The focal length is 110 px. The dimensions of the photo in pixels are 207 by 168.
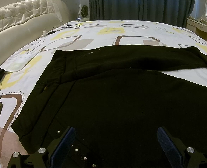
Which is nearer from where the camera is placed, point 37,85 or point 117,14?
point 37,85

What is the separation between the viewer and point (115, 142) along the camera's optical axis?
0.134m

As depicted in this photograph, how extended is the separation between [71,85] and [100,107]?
10.2cm

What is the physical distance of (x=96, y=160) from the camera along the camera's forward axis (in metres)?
0.117

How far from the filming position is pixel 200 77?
0.248 metres

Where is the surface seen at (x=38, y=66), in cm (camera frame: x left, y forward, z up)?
(27.7, 39.9, 8.2)

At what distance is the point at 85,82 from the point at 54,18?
4.656 ft

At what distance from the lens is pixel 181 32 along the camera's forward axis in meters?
0.867

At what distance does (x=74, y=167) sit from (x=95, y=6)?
3233 millimetres

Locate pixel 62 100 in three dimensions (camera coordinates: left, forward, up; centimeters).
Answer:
(8.5, 21.2, -3.3)

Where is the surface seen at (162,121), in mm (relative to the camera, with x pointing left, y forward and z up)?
(-97, 151, -60)

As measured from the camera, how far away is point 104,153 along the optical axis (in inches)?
4.86

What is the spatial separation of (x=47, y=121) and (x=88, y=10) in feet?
10.025

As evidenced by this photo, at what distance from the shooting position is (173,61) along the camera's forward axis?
11.52 inches

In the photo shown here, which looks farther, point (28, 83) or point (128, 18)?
point (128, 18)

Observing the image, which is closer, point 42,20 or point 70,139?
point 70,139

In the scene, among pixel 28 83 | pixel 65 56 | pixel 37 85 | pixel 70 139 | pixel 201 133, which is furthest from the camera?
pixel 65 56

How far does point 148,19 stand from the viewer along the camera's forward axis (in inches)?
94.49

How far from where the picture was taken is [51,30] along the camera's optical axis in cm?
109.1

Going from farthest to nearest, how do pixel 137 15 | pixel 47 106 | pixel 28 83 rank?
1. pixel 137 15
2. pixel 28 83
3. pixel 47 106

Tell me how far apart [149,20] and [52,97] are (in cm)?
312.4

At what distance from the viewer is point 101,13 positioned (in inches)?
100.48

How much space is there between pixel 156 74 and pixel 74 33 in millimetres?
780
